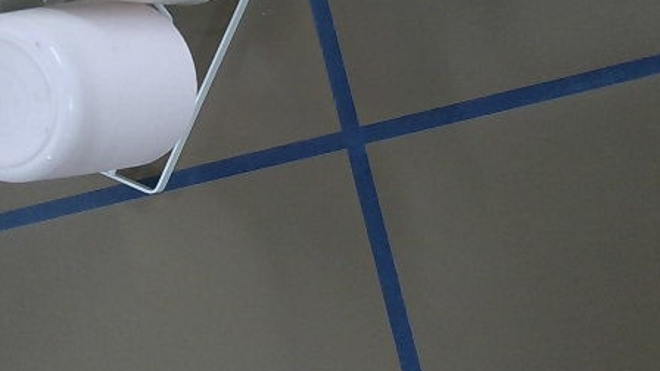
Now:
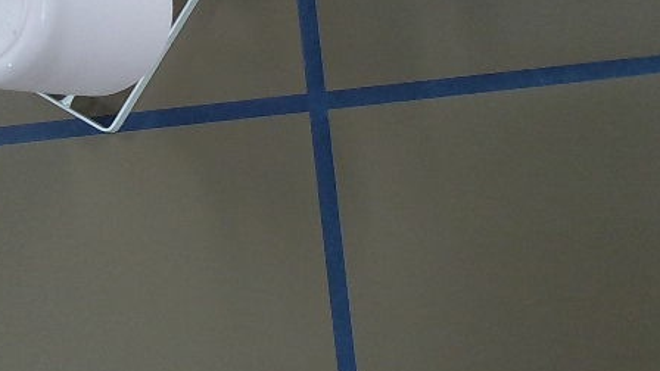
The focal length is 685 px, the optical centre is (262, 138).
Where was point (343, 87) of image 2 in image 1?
[377, 120]
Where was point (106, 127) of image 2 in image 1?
[152, 188]
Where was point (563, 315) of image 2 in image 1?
[634, 323]
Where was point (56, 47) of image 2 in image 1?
[87, 137]
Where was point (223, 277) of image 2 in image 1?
[282, 322]
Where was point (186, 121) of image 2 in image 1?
[227, 173]
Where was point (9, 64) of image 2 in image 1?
[45, 159]
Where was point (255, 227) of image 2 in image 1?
[308, 269]
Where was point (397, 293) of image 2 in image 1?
[458, 319]
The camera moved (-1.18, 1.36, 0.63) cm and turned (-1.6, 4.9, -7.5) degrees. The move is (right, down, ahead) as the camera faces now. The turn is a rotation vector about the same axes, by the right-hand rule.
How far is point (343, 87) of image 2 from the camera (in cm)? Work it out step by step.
Match in image 1: (377, 120)
Lens distortion: small
Without the rotation = (377, 120) rotated by (1.6, -4.9, 7.5) degrees = (320, 112)
Disparity in y = 112 − 87 = 25 px
Pixels from centre = 112 − 138 = -26 px
Depth = (focal length × move down − pixels from centre × move ahead) ÷ disparity = (685 × 1.36 − (-26) × 0.63) ÷ 25 = (931.6 − (-16.38)) ÷ 25 = 947.98 ÷ 25 = 37.9 cm
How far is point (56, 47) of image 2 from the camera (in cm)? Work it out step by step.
Match in image 1: (87, 137)
Lens distortion: small
Without the rotation = (87, 137) rotated by (1.6, -4.9, 7.5) degrees = (26, 90)
Disparity in y = 90 − 47 = 43 px
Pixels from centre = 90 − 138 = -48 px
Depth = (focal length × move down − pixels from centre × move ahead) ÷ disparity = (685 × 1.36 − (-48) × 0.63) ÷ 43 = (931.6 − (-30.24)) ÷ 43 = 961.84 ÷ 43 = 22.4 cm
